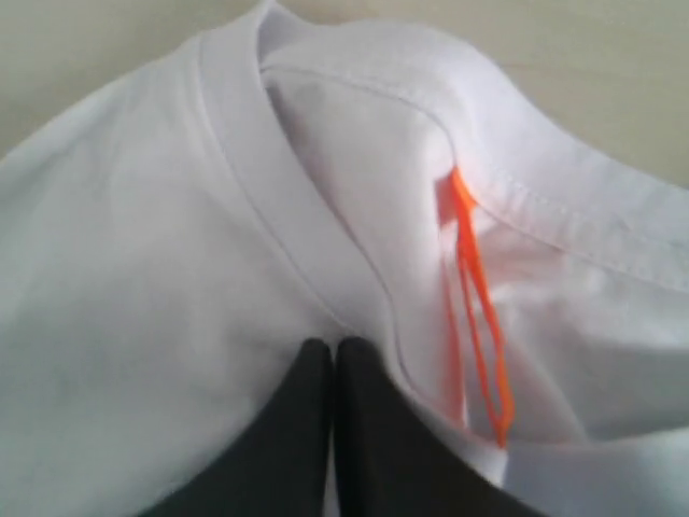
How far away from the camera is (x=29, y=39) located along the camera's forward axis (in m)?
0.153

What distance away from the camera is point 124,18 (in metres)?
0.148

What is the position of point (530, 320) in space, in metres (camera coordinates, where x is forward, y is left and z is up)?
(0.114, -0.040, -0.018)

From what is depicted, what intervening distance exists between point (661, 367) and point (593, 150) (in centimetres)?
4.8

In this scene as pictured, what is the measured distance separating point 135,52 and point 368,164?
7.9cm

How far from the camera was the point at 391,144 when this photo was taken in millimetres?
111

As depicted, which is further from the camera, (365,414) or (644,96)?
(644,96)

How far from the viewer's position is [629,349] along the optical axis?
0.110m

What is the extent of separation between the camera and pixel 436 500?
62mm

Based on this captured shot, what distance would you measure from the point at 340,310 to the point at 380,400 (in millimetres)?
28

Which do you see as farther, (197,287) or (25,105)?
(25,105)

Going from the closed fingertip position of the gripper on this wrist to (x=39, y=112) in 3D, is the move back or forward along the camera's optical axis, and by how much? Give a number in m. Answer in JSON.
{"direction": "forward", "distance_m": 0.030}

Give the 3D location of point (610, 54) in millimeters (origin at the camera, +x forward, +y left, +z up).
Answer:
(120, -60, 41)

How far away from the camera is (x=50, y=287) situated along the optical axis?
0.412ft

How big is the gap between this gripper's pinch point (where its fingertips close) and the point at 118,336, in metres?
0.052

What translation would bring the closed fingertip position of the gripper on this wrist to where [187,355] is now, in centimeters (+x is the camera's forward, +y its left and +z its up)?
(0.0, 3.4, 0.5)

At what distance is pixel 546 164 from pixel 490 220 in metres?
0.018

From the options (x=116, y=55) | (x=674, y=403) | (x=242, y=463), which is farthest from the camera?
(x=116, y=55)

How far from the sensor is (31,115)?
0.150 m

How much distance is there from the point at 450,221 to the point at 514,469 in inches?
2.12

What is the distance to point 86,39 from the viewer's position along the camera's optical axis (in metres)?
0.150

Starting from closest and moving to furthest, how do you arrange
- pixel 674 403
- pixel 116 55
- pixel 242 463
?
pixel 242 463, pixel 674 403, pixel 116 55

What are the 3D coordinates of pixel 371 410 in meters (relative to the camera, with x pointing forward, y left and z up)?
(0.086, -0.005, -0.028)

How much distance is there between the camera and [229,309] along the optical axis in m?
0.120

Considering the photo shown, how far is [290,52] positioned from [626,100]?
0.076 meters

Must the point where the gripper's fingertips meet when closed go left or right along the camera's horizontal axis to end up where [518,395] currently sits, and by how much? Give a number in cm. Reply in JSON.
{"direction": "right", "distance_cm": 3.8}

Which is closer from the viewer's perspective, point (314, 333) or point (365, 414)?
point (365, 414)
